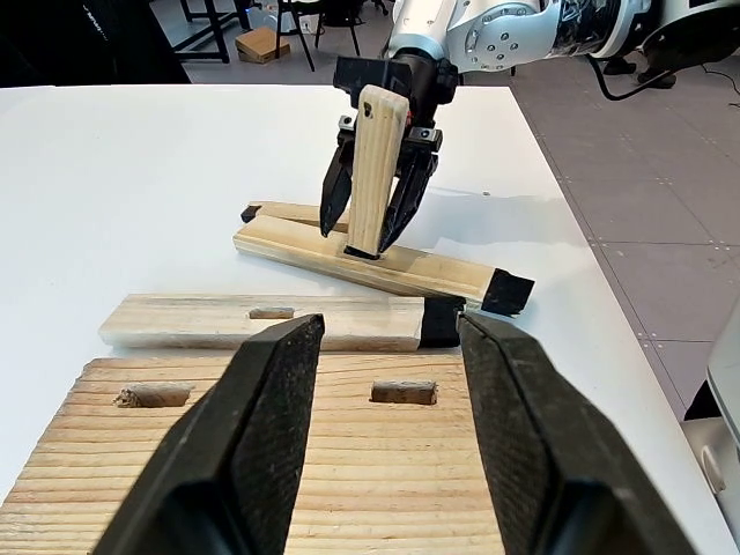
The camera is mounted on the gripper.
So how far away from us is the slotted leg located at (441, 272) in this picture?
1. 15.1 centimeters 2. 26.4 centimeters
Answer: 2
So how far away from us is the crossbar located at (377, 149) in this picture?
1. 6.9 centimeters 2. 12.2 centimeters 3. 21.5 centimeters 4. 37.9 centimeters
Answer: 3
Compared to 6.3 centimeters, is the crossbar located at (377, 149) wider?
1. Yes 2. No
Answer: 2
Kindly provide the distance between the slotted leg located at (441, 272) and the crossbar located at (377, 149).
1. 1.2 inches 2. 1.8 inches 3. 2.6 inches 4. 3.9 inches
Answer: 4
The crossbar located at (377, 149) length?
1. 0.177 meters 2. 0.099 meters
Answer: 2
